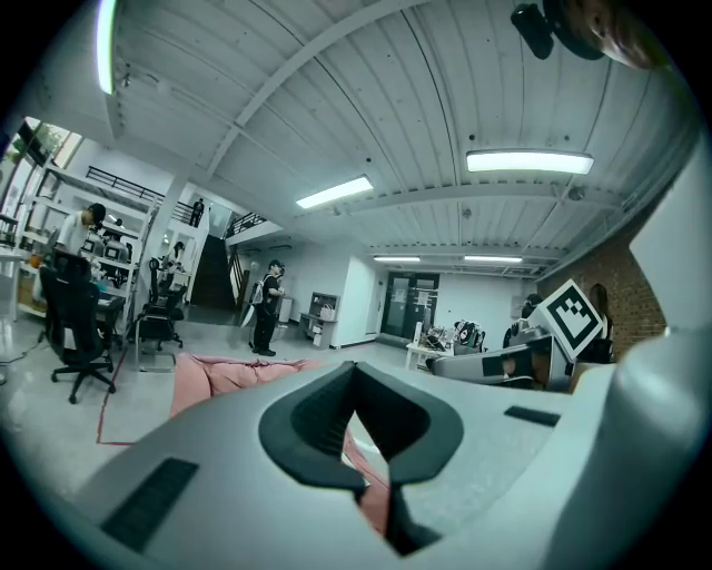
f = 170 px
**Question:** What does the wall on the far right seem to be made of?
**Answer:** It seems to be made of brick.

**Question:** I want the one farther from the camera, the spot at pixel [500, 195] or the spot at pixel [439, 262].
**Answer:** The spot at pixel [439, 262]

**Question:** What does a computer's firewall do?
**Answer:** Filters network traffic

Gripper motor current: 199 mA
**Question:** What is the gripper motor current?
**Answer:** The gripper motor current is 199 mA.

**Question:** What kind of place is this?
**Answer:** It looks like an indoor workshop or lab with a high white ceiling.

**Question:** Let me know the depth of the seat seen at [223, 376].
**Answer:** Approx. 1.6ft

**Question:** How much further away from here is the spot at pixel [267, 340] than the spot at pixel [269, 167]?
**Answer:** Approx. 2.1ft

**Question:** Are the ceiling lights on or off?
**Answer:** They're on.

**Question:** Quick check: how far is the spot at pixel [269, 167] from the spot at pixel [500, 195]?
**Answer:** Approx. 10.3ft

